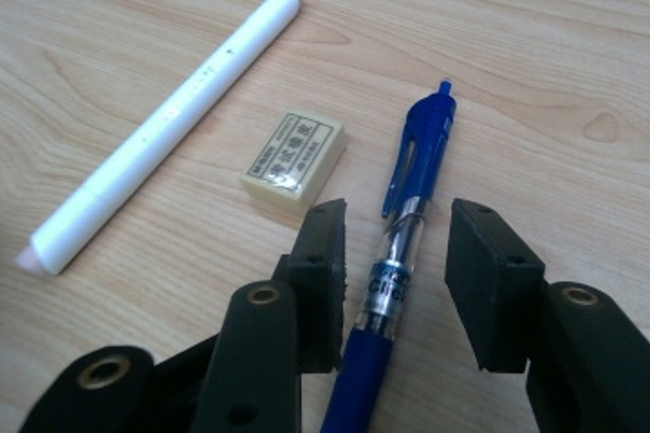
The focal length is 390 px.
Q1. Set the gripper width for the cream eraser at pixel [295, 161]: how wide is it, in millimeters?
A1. 23mm

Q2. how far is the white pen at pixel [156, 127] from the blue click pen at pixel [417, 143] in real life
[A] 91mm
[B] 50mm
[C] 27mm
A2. A

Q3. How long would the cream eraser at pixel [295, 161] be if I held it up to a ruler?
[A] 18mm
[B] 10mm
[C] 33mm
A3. C

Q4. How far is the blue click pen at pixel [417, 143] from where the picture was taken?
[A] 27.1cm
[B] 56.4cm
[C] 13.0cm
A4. C

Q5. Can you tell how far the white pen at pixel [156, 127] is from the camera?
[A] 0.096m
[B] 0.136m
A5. B

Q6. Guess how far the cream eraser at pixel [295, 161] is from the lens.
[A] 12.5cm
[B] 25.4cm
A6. A

